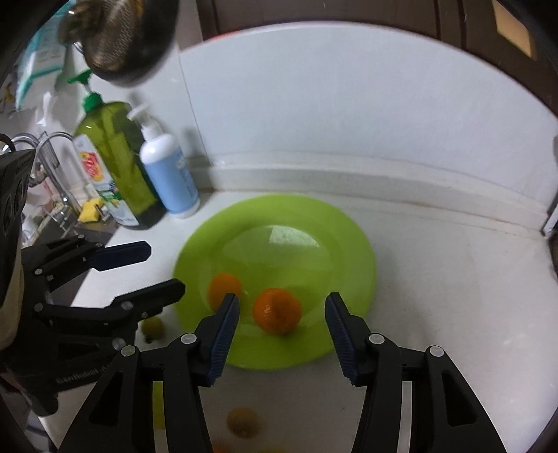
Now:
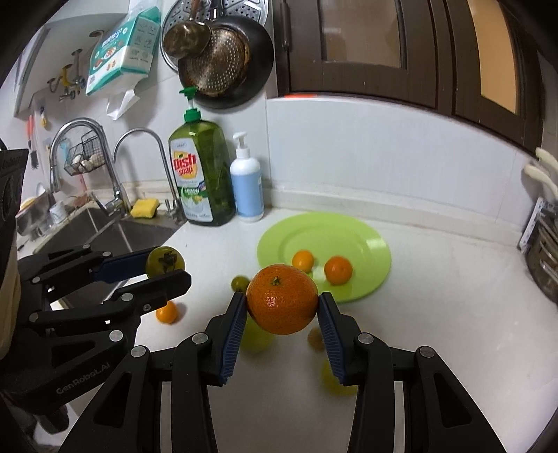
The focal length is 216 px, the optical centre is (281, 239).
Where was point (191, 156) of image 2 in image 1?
[91, 155]
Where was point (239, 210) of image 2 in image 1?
[165, 206]
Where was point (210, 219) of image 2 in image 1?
[136, 222]
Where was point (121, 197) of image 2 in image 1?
[70, 203]
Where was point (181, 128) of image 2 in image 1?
[83, 121]
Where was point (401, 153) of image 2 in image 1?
[392, 97]
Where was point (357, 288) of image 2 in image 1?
[313, 339]
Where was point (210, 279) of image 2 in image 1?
hidden
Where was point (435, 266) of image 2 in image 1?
[446, 275]
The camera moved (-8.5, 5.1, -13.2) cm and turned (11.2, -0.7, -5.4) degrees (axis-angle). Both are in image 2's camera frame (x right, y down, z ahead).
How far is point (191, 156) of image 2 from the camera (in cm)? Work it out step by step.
Match in image 1: (91, 155)
Lens distortion: too large to triangulate
Depth ≈ 35.0 cm
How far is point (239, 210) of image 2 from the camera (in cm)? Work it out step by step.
Match in image 1: (165, 206)
Lens distortion: too large to triangulate
Depth ≈ 43.9 cm
